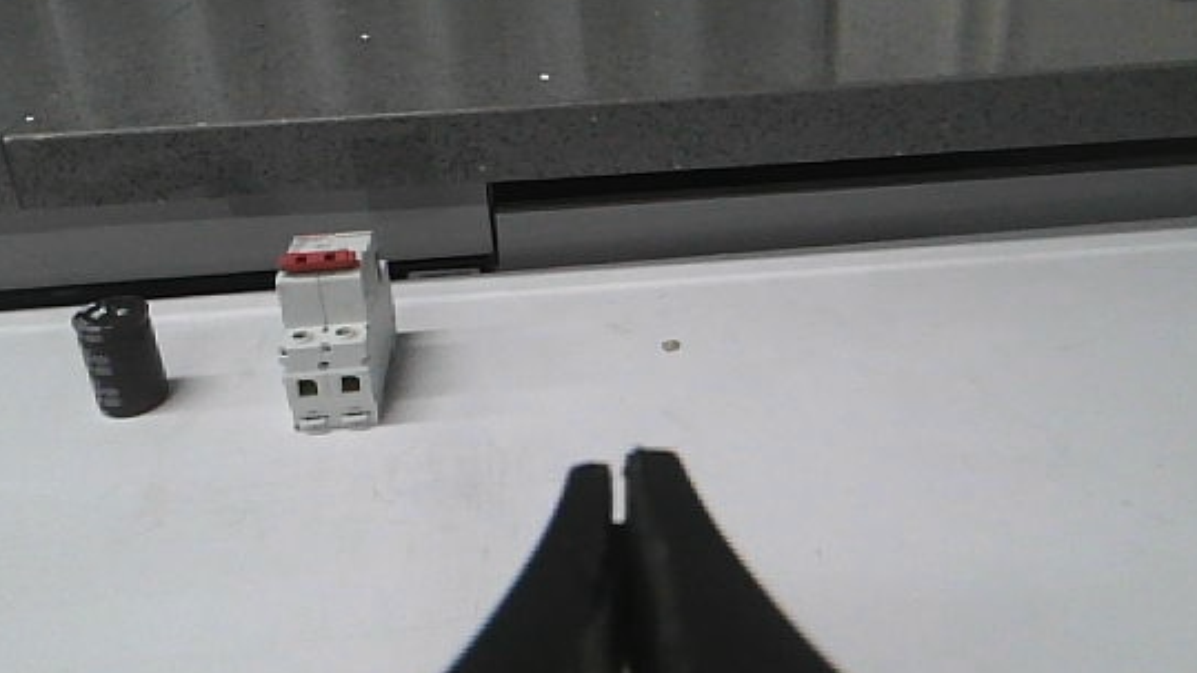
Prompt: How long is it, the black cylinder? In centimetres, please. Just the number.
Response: 5.4

